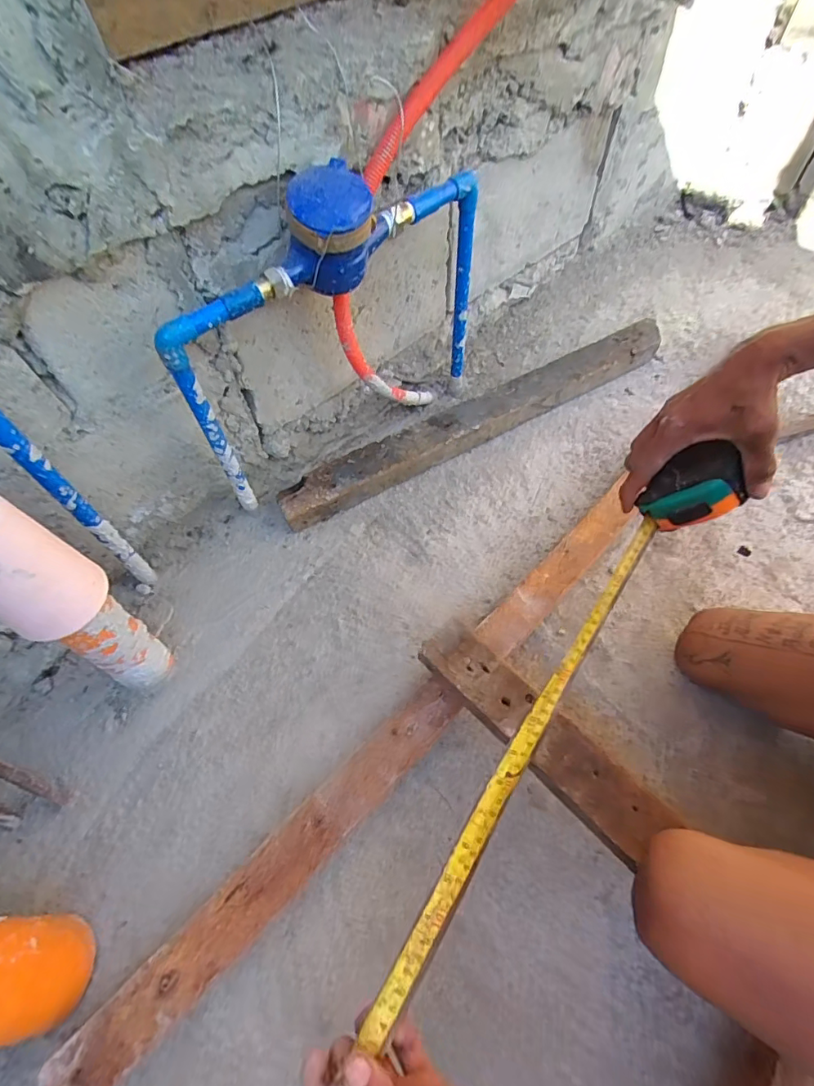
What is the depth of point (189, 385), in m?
0.58
